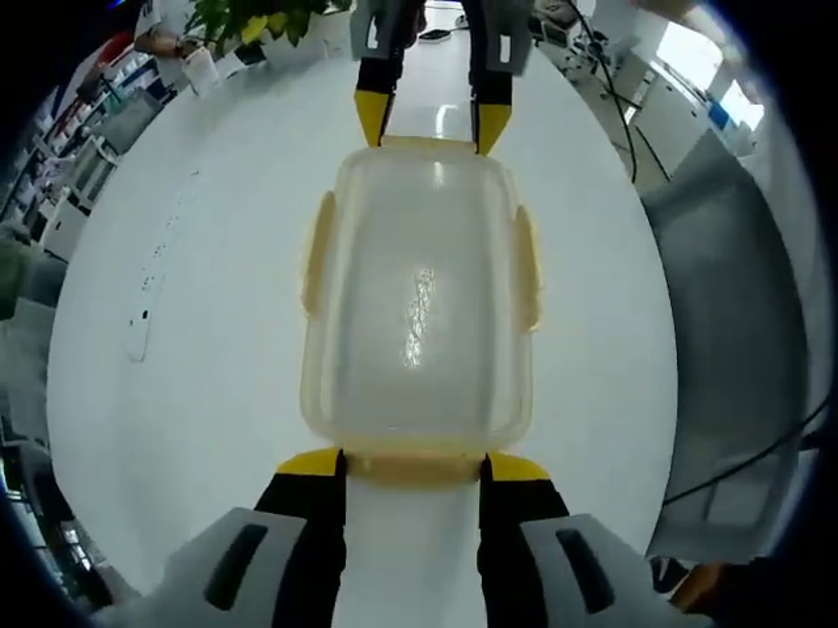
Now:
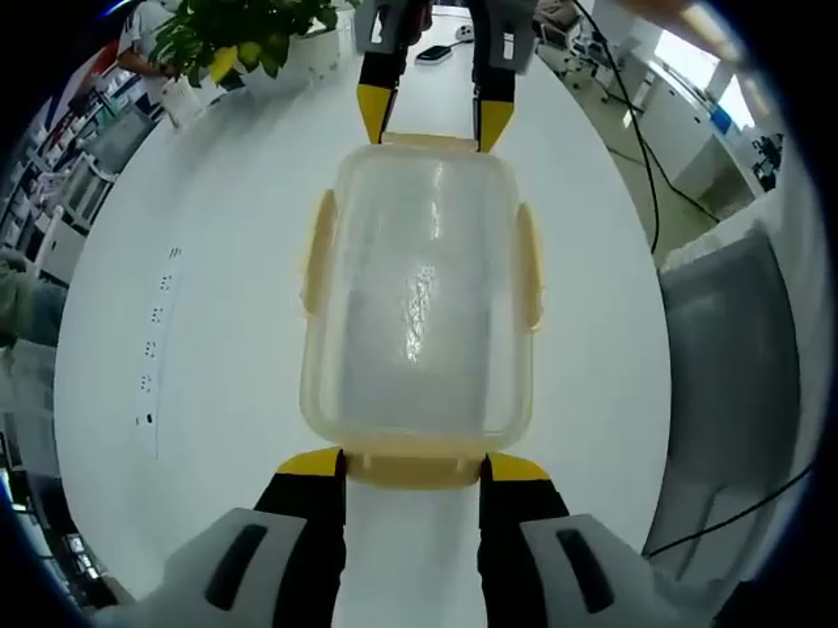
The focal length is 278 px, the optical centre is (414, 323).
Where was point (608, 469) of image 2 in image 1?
[618, 350]
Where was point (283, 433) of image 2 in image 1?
[280, 293]
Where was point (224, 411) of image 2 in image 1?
[224, 284]
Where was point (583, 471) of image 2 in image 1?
[592, 346]
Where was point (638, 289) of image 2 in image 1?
[620, 200]
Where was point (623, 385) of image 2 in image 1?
[617, 270]
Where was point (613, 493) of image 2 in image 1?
[628, 383]
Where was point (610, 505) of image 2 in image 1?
[628, 398]
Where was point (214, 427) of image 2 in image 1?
[210, 302]
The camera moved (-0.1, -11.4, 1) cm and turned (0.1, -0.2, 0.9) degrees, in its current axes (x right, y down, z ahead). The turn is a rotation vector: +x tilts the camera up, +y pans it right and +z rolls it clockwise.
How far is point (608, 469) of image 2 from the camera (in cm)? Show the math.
Same point in image 1: (618, 350)
Lens distortion: too large to triangulate
Estimated depth ≈ 18.3 cm
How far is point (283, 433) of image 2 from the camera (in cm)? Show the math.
Same point in image 1: (280, 293)
Lens distortion: too large to triangulate
Estimated depth ≈ 19.8 cm
